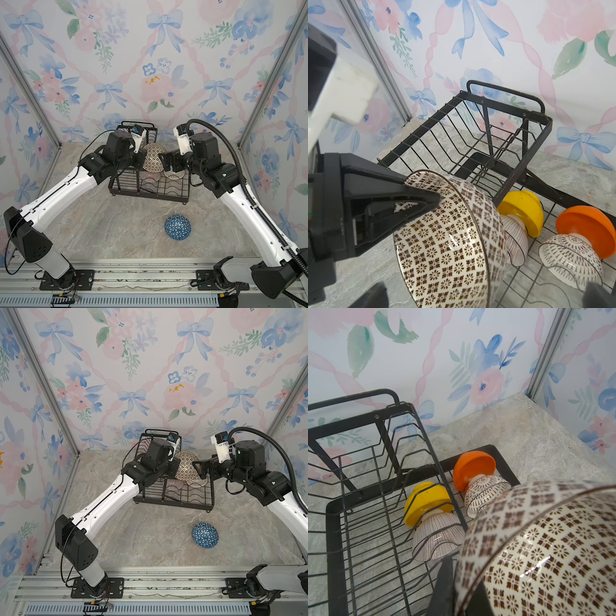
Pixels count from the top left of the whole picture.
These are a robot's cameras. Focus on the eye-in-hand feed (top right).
What's the approach distance from the fingertips to the mosaic bowl seen at <449, 256> in cm?
Answer: Roughly 8.7 cm.
Where is the mosaic bowl seen at <449, 256> left-right relative to the gripper fingers, and how far in cm?
Answer: Close to 3.4 cm left.
